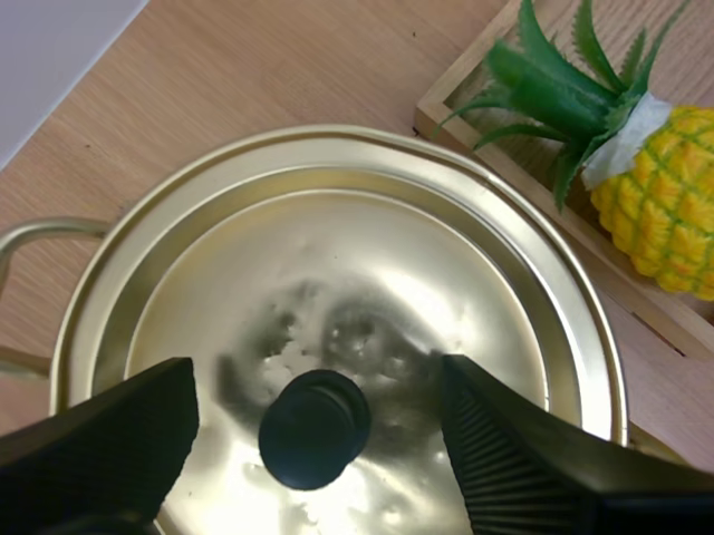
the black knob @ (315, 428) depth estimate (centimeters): 10.1
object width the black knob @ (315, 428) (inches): 0.9
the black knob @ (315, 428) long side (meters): 0.032
